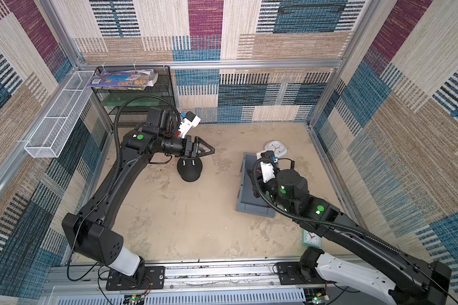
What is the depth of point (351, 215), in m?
0.94
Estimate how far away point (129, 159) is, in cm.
49.2
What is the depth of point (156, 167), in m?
1.06
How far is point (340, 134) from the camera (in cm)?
102.7
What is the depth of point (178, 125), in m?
0.65
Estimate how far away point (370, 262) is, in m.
0.46
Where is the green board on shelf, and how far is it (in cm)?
(118, 99), 100.0 cm
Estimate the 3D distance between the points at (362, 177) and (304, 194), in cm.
54.7
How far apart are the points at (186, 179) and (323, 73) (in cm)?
84.4
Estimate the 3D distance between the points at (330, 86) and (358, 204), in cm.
56.7
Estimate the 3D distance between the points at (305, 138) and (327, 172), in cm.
21.8
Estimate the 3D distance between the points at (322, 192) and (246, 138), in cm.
45.5
